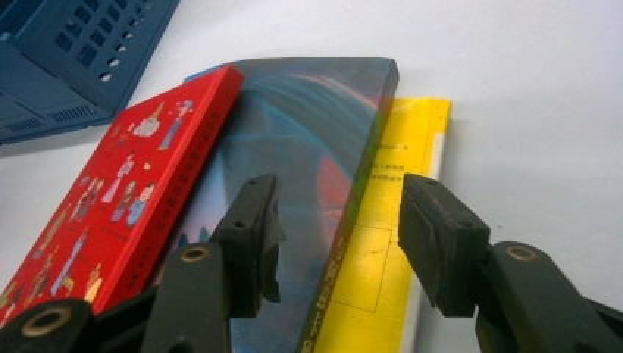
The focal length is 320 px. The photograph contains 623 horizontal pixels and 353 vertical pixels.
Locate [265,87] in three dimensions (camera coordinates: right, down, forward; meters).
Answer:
(-0.025, -0.050, 0.178)

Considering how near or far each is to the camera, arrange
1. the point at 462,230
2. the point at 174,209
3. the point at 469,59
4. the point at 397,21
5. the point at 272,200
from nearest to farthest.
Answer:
the point at 462,230 < the point at 272,200 < the point at 174,209 < the point at 469,59 < the point at 397,21

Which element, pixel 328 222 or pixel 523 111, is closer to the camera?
pixel 328 222

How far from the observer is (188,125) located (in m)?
0.16

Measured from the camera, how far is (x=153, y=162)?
166 millimetres

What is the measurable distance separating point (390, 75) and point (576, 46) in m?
0.10

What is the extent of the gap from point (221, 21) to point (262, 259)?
11.92 inches

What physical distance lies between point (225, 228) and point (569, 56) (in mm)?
184

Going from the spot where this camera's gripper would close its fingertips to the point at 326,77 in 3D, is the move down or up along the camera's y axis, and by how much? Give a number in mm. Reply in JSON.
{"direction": "up", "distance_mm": 58}

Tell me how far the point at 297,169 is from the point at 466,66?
0.373 feet

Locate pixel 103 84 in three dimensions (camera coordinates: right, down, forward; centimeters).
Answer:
(-18.9, -8.4, 28.9)

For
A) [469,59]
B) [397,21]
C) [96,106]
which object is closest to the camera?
[469,59]

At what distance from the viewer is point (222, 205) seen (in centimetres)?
15.0

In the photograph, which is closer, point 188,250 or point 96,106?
point 188,250

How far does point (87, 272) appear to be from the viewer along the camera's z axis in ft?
0.49

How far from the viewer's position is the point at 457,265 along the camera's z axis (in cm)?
6.9

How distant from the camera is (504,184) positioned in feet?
0.46

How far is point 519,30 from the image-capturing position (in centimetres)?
17.5

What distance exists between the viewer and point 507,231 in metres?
0.13

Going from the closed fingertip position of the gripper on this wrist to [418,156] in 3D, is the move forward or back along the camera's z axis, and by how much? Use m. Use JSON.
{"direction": "forward", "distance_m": 0.033}

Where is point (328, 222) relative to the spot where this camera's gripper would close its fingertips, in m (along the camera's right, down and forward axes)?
(-0.002, 0.012, 0.015)

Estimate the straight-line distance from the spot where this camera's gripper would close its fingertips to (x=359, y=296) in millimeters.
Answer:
43

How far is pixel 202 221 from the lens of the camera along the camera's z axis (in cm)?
15.0

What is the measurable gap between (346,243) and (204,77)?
12.2 centimetres

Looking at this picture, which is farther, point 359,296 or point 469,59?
point 469,59

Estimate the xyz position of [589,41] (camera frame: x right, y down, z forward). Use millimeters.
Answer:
(137, -66, 156)
